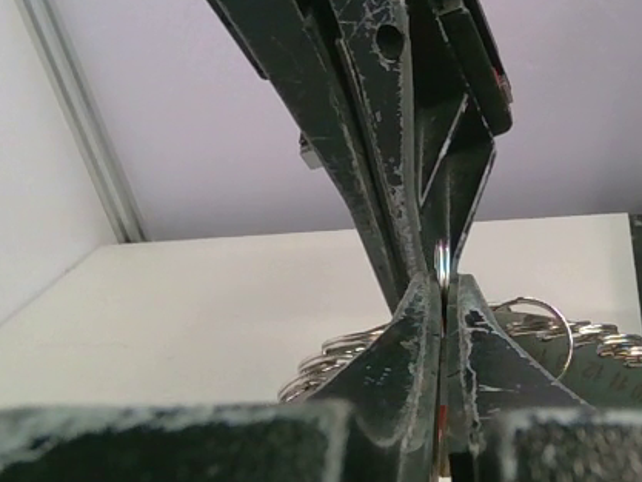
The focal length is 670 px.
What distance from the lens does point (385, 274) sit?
180mm

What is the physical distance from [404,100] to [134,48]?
2.557 ft

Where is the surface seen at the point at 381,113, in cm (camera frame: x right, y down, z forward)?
(1.6, -3.4, 17.5)

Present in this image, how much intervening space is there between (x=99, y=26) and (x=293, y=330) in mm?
483

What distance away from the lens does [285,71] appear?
183mm

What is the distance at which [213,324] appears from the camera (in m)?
0.718

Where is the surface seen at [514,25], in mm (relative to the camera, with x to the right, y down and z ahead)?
(214, -240, 704)

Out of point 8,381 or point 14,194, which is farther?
point 14,194

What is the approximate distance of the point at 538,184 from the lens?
78.3cm

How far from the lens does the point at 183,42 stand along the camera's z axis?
0.855 meters

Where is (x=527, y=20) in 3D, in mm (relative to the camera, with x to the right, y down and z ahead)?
(226, -244, 697)

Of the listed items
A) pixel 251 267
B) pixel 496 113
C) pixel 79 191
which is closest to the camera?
pixel 496 113

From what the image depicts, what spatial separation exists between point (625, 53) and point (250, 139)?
1.568ft

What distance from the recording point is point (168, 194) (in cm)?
97.9

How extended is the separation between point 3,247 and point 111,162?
18.9 cm

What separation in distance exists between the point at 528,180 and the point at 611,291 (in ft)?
0.780

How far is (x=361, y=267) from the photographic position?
0.745 metres

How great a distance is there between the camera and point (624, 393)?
0.482ft

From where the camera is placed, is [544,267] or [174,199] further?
[174,199]

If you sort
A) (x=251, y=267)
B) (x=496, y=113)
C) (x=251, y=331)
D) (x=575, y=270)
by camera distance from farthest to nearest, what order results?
(x=251, y=267) → (x=251, y=331) → (x=575, y=270) → (x=496, y=113)

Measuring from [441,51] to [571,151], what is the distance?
0.615 metres

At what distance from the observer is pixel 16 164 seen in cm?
86.2

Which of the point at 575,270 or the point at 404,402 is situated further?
the point at 575,270
